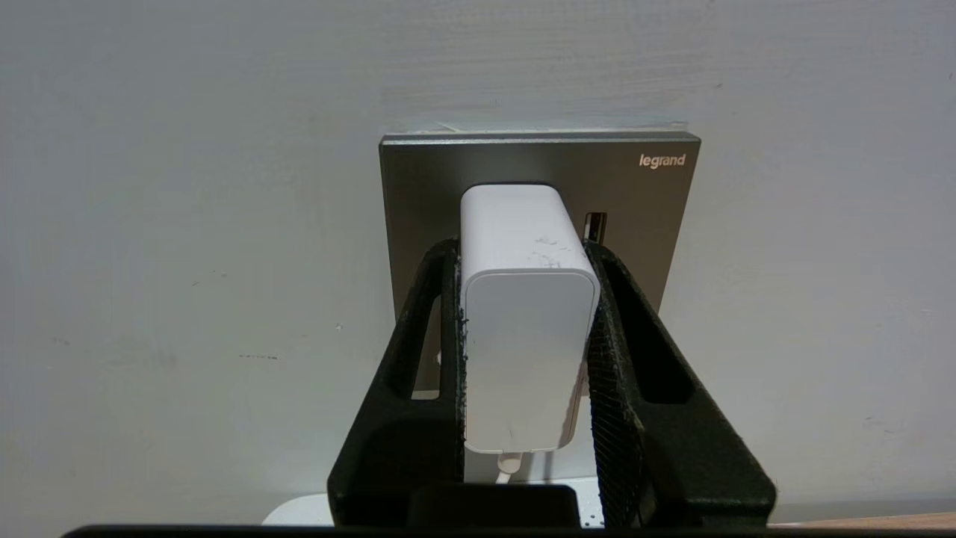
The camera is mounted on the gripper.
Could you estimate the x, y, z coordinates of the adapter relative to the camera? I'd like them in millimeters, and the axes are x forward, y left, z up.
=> 105, -9, -5
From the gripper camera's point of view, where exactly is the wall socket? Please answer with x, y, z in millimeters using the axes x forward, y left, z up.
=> 142, -50, 24
